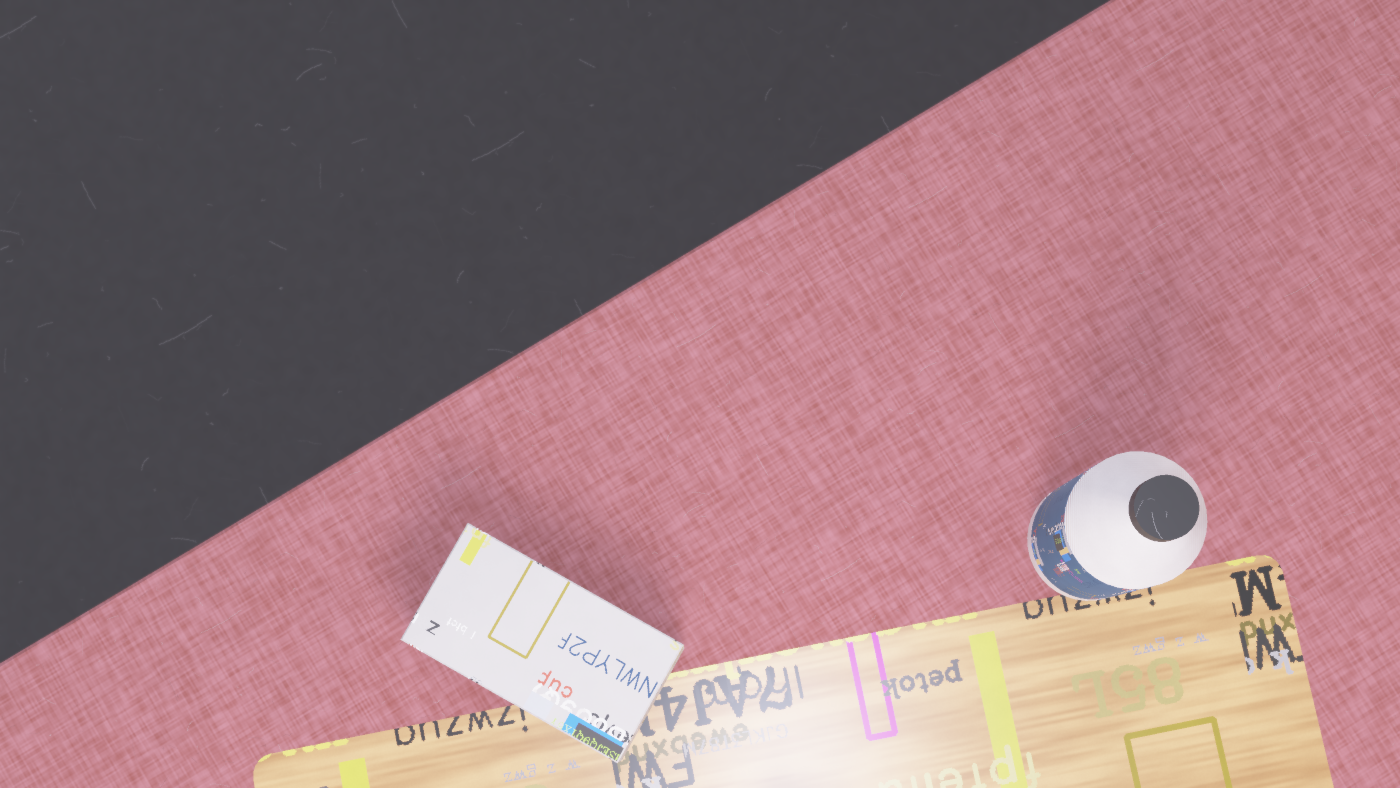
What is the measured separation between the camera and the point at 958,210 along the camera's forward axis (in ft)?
4.05

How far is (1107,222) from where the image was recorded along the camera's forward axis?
1233 mm

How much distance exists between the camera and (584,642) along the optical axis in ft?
3.69

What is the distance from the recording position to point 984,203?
123.4 cm

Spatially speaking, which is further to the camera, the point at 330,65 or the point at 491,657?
the point at 330,65

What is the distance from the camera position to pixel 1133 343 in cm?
122.3

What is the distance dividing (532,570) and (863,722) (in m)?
0.21

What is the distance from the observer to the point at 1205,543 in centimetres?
120.7

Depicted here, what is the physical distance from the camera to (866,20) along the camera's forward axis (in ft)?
7.32

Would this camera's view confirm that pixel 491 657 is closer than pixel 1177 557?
No

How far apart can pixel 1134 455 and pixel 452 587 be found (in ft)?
1.15

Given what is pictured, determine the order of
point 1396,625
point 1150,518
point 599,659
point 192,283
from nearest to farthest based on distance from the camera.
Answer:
point 1150,518
point 599,659
point 1396,625
point 192,283

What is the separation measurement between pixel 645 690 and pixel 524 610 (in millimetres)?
75

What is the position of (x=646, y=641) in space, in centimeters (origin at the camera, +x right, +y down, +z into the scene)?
(-2.7, 12.7, 112.6)

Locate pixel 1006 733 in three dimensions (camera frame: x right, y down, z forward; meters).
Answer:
(0.167, 0.185, 1.192)

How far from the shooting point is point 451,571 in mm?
1131

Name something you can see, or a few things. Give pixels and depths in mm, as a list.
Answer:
- box (543, 643): 1126 mm

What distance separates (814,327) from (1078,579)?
21.3 centimetres
